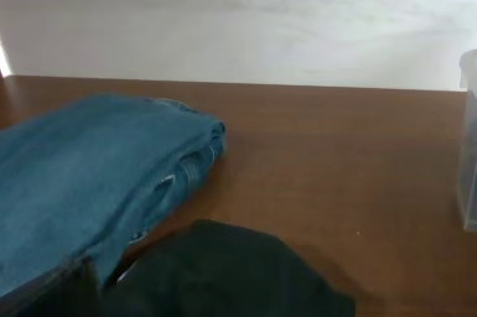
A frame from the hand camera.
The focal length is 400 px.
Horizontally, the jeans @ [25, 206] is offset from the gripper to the left.
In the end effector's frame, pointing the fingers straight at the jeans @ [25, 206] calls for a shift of 20 cm to the left and 11 cm down.
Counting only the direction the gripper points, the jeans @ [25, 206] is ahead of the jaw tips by 17 cm.
